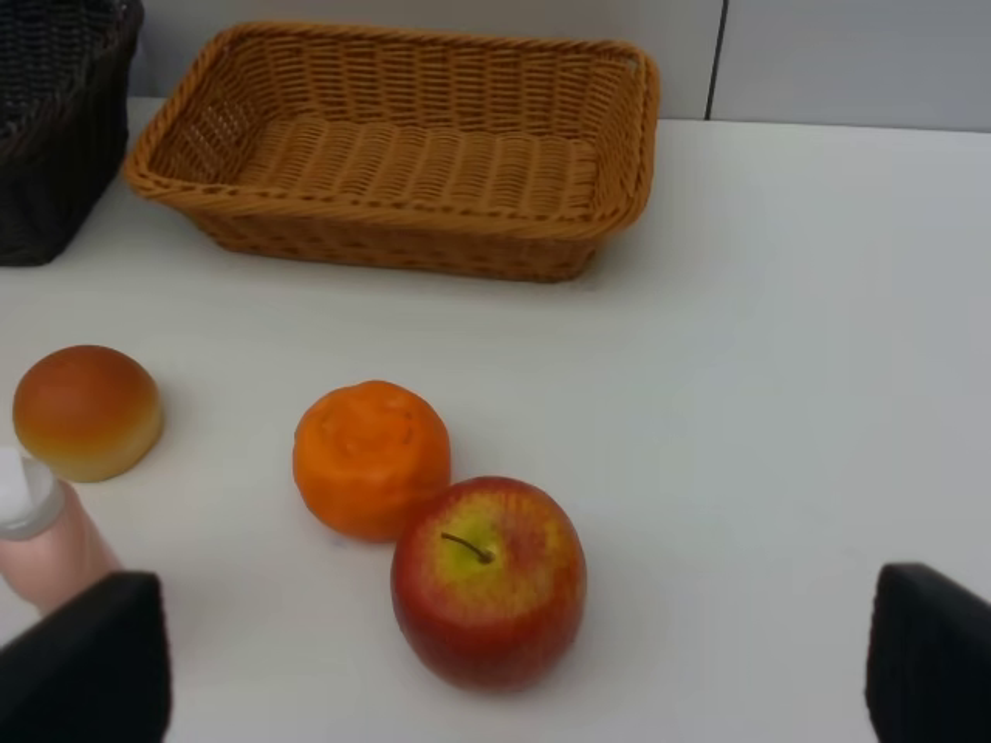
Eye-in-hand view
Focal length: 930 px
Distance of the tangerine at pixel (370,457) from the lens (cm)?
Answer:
Roughly 39.9 cm.
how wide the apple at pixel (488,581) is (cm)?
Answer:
Roughly 7.3 cm.
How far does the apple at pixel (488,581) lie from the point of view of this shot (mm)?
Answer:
Roughly 343 mm.
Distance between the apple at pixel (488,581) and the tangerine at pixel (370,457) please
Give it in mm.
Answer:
Roughly 86 mm.
